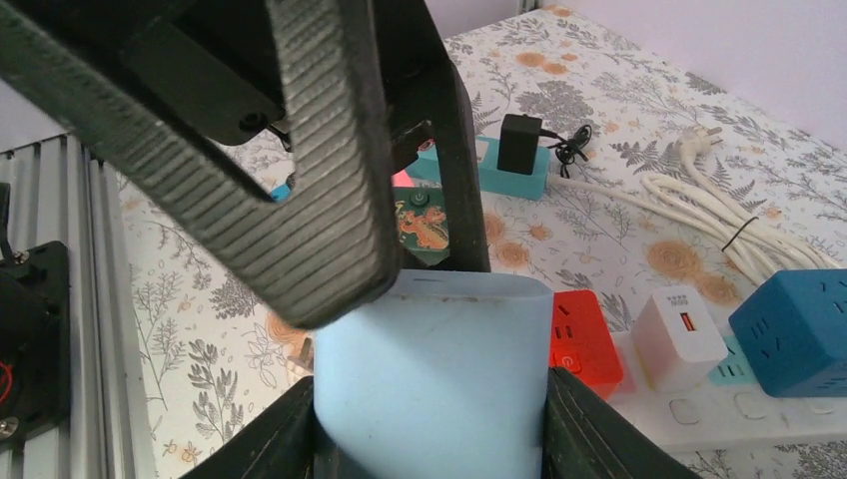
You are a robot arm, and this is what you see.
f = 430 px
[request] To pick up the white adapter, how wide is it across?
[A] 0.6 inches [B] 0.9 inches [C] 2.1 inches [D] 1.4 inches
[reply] [C] 2.1 inches
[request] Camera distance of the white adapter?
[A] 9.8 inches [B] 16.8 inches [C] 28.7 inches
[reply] [A] 9.8 inches
